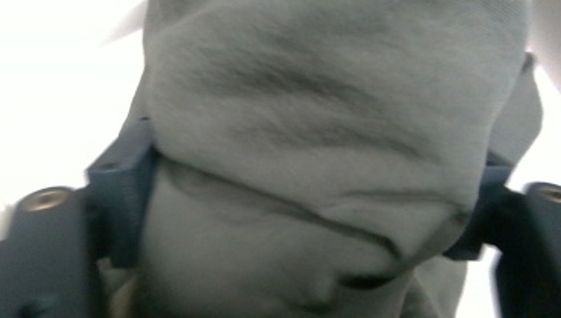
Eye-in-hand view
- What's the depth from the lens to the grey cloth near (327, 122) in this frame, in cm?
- 7.2 cm
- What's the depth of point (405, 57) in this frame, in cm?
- 6.8 cm
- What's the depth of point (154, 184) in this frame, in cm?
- 8.4 cm
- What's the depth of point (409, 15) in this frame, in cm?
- 6.8 cm
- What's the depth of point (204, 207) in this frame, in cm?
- 7.8 cm
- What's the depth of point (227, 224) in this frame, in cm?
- 7.6 cm
